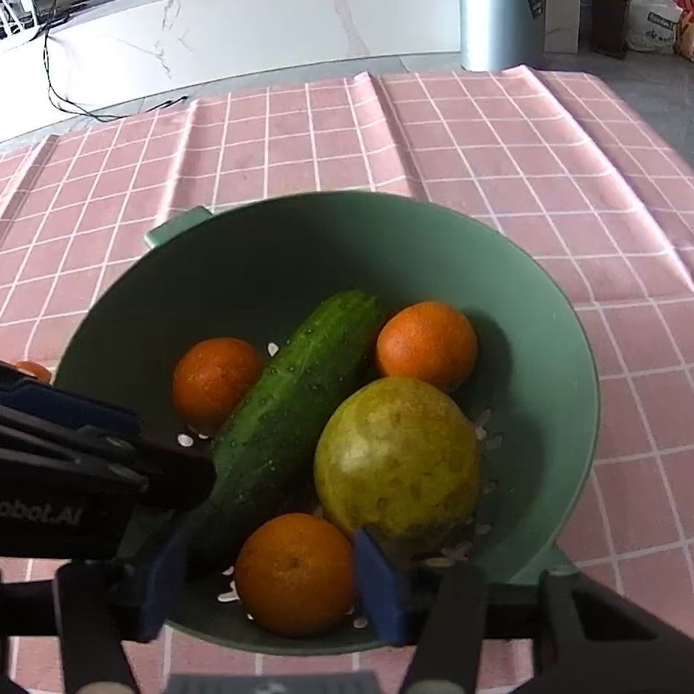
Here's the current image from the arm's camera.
1. Looking through the camera, which side of the cucumber does the yellow-green fruit at (399, 456) sit on, left or right?
Right.
2. If this image were projected onto a thin screen and watched from in front of the screen, would the cucumber appear to the left or right of the yellow-green fruit at (399, 456)?
Left.
